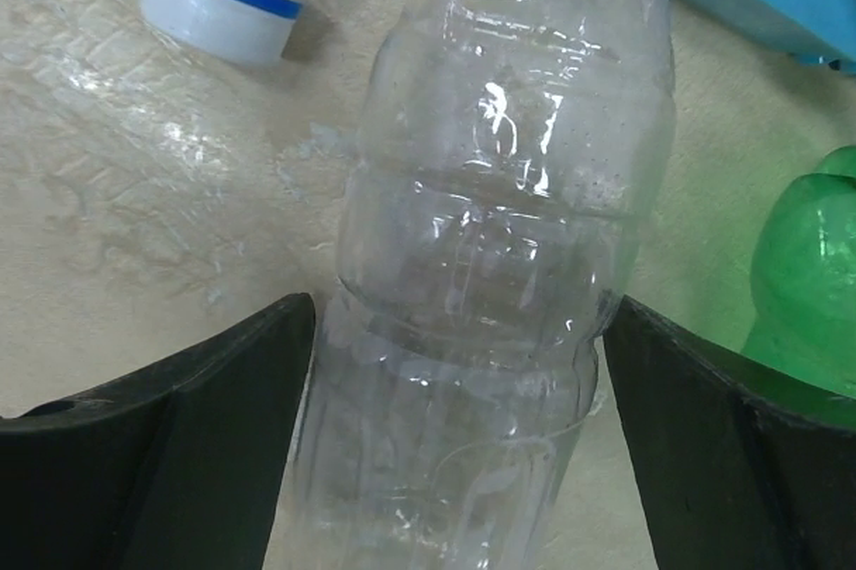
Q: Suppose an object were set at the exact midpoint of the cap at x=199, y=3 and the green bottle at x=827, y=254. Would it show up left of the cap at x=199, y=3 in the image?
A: no
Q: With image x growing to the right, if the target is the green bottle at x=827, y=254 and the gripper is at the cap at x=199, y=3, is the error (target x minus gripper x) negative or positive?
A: positive
